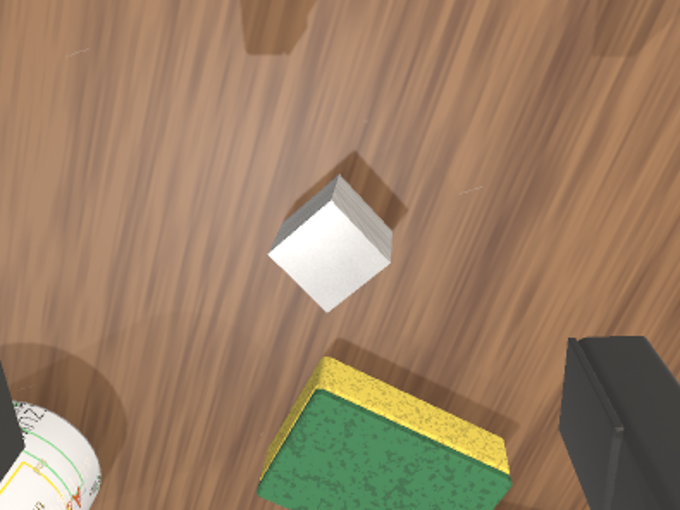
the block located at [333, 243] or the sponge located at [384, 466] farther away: sponge
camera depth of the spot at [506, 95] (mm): 260
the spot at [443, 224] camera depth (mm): 282
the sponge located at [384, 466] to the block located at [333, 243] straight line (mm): 103
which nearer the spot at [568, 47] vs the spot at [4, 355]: spot at [568, 47]
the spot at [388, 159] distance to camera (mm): 274
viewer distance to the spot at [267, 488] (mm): 303
